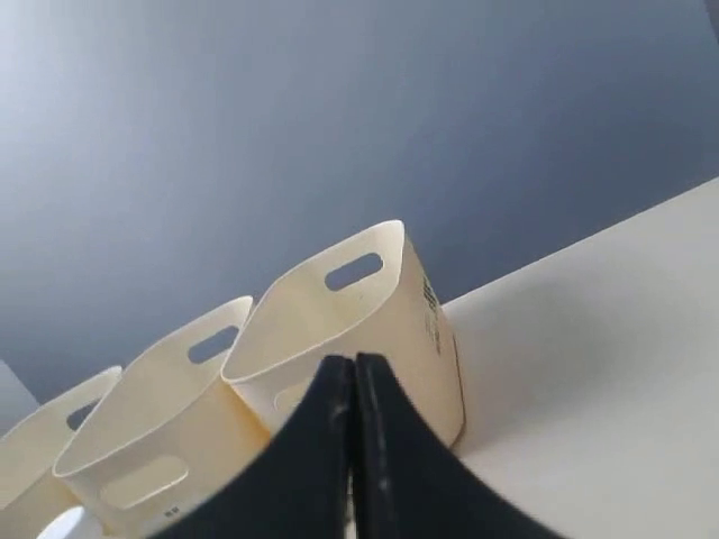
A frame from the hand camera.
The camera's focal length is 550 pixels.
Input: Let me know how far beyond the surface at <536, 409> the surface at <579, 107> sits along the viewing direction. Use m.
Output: Close to 0.433 metres.
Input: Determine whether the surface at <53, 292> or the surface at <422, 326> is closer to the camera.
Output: The surface at <422, 326> is closer to the camera.
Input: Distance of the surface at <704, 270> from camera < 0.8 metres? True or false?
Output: True.
